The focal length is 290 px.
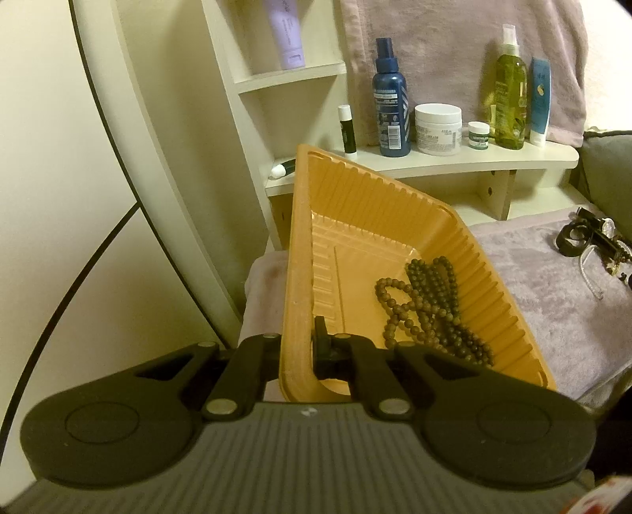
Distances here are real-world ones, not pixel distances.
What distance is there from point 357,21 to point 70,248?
443 millimetres

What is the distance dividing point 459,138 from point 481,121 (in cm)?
8.1

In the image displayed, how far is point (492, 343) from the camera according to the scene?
20.0cm

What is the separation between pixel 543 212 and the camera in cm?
36.3

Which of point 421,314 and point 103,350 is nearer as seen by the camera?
point 421,314

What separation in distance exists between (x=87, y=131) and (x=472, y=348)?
50.1 centimetres

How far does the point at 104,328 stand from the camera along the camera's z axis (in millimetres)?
301

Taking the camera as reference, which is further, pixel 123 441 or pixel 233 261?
pixel 233 261

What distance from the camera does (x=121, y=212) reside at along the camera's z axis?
0.363 metres

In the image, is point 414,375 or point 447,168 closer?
point 414,375

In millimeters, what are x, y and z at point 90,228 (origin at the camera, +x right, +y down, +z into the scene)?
(-281, -29, 300)

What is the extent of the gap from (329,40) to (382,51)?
0.256 ft

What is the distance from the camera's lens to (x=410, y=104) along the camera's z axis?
13.36 inches

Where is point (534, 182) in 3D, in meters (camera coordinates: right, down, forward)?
(0.413, -0.126, 0.408)

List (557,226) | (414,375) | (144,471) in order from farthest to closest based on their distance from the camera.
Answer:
(557,226) → (414,375) → (144,471)

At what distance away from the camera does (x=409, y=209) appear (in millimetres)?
316

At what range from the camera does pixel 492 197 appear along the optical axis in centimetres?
38.0

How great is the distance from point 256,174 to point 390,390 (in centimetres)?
31.0

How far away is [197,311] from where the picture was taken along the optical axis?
555mm

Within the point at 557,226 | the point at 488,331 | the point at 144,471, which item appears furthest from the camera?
the point at 557,226

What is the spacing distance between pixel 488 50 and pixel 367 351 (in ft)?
1.403

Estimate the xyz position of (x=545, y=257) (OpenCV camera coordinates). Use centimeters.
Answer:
(30.6, 0.9, 28.8)

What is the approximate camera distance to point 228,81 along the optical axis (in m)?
0.262
